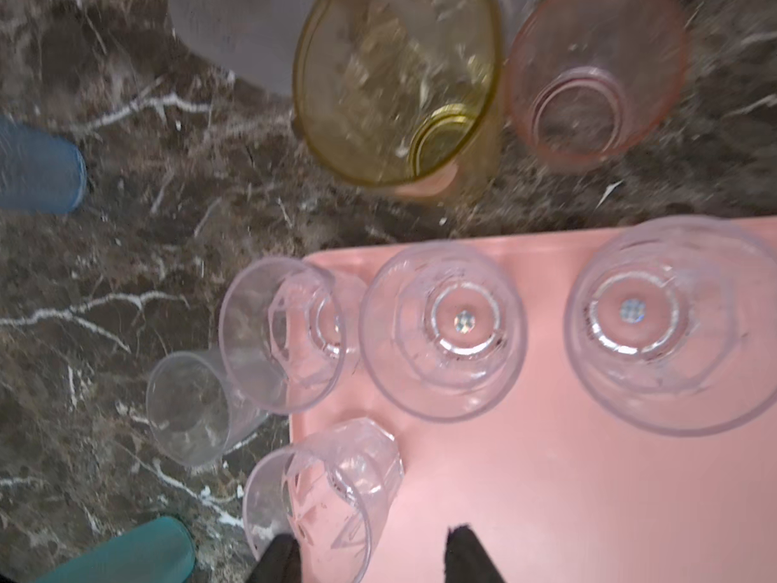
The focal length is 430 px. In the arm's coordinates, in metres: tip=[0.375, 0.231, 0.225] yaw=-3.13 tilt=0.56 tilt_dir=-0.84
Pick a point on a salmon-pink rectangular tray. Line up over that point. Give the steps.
Salmon-pink rectangular tray: pixel (766, 558)
Going straight down, the gripper lands at: (466, 408)
Error right in the picture ≈ 0.153 m
Error up in the picture ≈ -0.089 m
Picture right, in the arm's axes = (cos(yaw), sin(yaw)) = (cos(-3.13), sin(-3.13)) = (-1.000, -0.012)
Picture up, in the arm's axes = (-sin(yaw), cos(yaw)) = (0.012, -1.000)
Move = error right · picture right + error up · picture up = 0.153 · (-1.000, -0.012) + (-0.089) · (0.012, -1.000) = (-0.154, 0.087) m
Target = tip + move = (0.375, 0.231) + (-0.154, 0.087) = (0.221, 0.318) m
Length of the move = √((-0.154)² + 0.087²) = 0.177 m
Lined up to begin with (within 0.02 m)? 0.177 ≥ 0.02, so no
